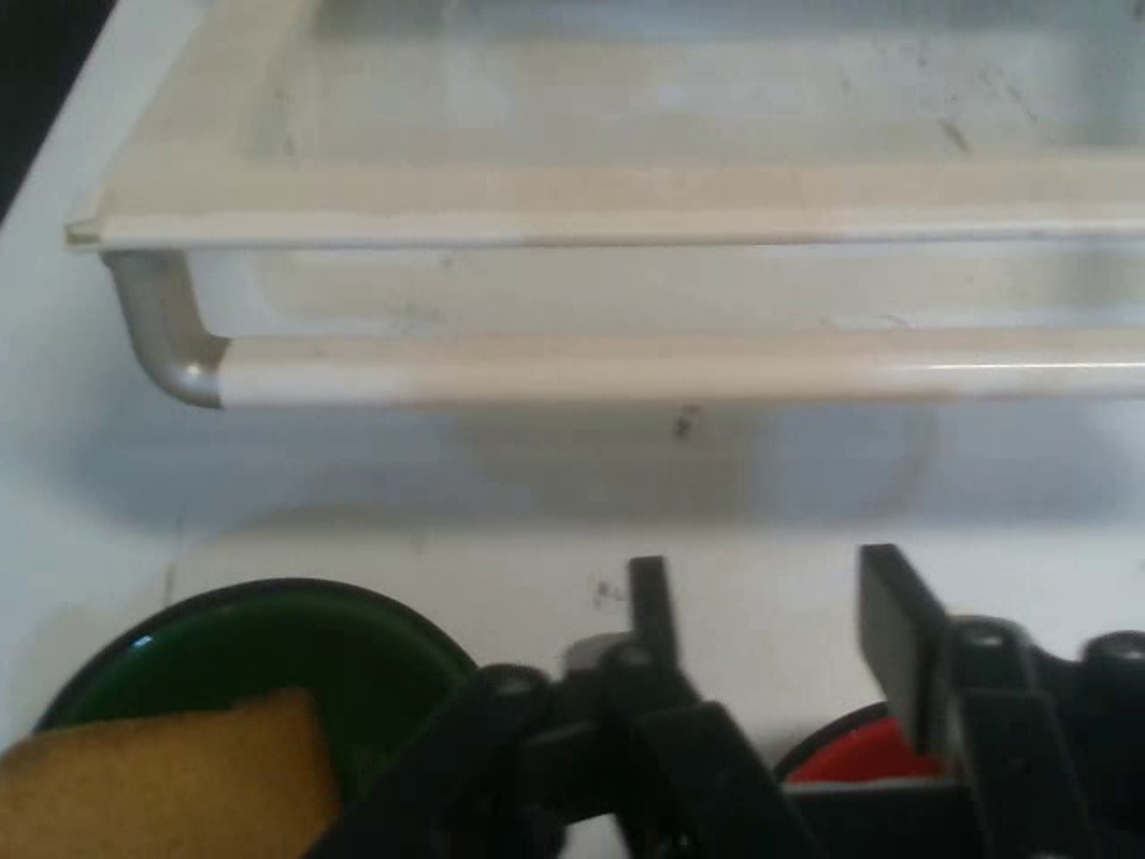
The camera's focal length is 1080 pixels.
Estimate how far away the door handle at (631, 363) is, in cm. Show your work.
Real span ≈ 23.6 cm
Edge pixels: (127, 323), (1039, 397)
Span in pixels = √((1039 − 127)² + (397 − 323)²) = 915 px
Distance from the camera = focal length × real span ÷ span in pixels = 1080 × 23.6 ÷ 915 = 27.9 cm
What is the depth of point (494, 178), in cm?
27.2
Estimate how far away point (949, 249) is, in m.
0.43
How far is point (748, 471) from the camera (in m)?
0.40
